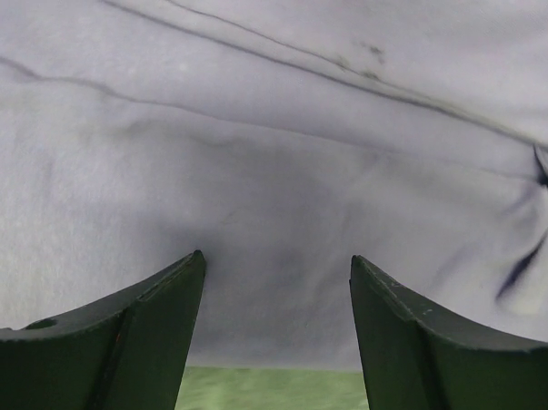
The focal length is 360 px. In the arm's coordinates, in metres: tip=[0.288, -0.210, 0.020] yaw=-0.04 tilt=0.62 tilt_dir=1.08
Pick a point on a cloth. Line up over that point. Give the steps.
Cloth: pixel (158, 142)
Where the gripper would land: (271, 255)
Error right in the image: about -0.042 m
Error up in the image: about 0.049 m
Image right, in the arm's axes = (cos(yaw), sin(yaw)) = (cos(-0.04), sin(-0.04)) = (0.999, -0.040)
Image up, in the arm's axes = (-sin(yaw), cos(yaw)) = (0.040, 0.999)
Move = error right * image right + error up * image up = -0.042 * (0.999, -0.040) + 0.049 * (0.040, 0.999) = (-0.040, 0.051) m
New position = tip + move = (0.288, -0.210) + (-0.040, 0.051) = (0.248, -0.159) m
Length of the move = sqrt((-0.040)^2 + 0.051^2) = 0.065 m
Lined up already (within 0.02 m)? 0.065 >= 0.02, so no
